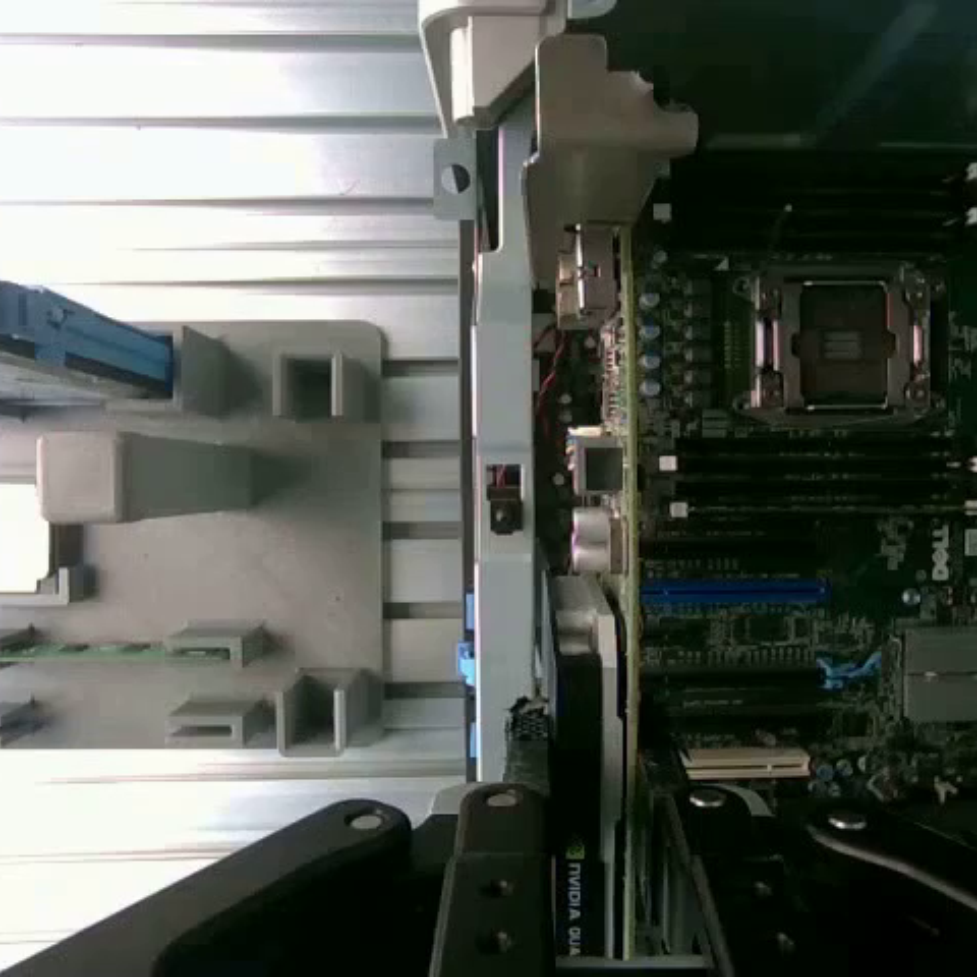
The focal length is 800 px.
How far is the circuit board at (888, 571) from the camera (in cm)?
38.6
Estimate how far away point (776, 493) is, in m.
0.382
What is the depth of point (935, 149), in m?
0.376
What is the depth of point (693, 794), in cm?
11.1
